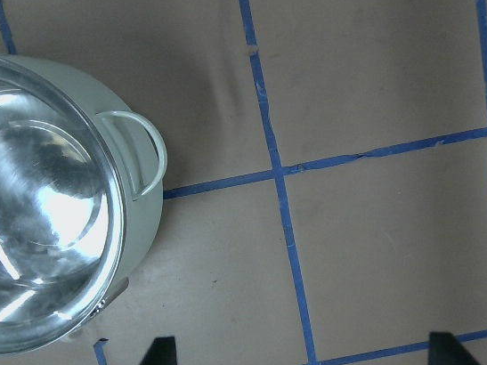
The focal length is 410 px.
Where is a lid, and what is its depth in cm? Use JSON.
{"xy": [52, 199], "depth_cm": 41.3}
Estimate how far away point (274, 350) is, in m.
0.49
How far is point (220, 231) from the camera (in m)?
0.46
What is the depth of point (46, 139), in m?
0.40
